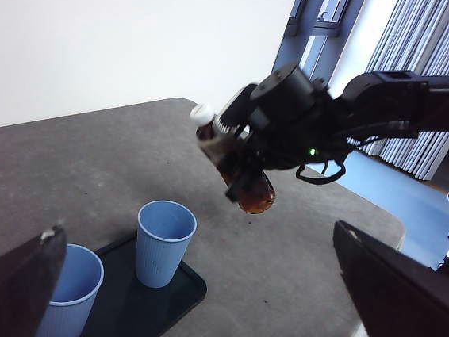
If you swept your eyes down from the top edge of the picture, which of the blue cup seen at (167, 225) or the bottle seen at (216, 142) would you come to first?
the bottle
If you rotated this photo by 180 degrees, would the blue cup seen at (167, 225) be the higher of the two, compared with the bottle seen at (216, 142)?
yes
